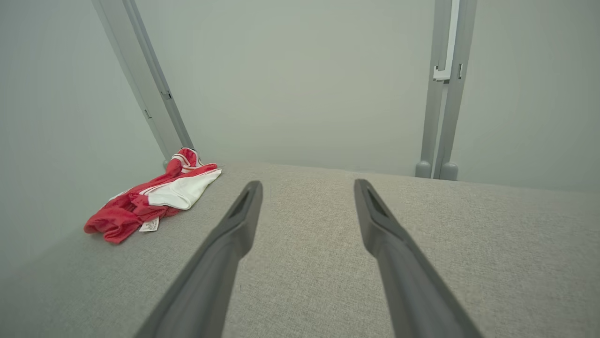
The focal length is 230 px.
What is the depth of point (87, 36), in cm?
70.7
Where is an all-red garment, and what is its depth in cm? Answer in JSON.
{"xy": [155, 200], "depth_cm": 38.0}
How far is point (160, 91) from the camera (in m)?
0.946
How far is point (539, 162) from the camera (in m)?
0.545
